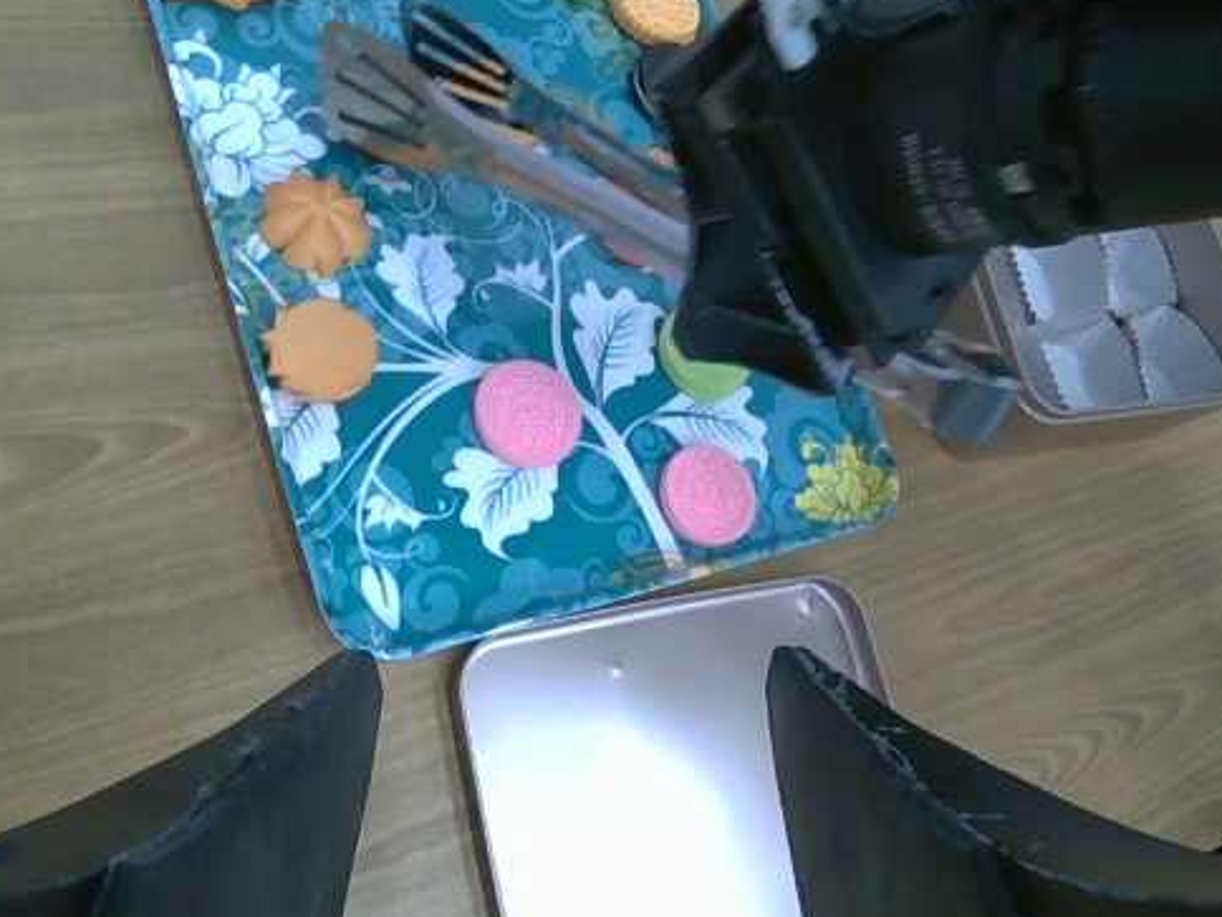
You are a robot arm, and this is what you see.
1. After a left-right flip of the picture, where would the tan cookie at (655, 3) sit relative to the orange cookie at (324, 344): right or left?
left
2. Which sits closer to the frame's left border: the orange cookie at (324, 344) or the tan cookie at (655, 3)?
the orange cookie
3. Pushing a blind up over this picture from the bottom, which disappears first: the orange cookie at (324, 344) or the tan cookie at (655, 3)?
the orange cookie
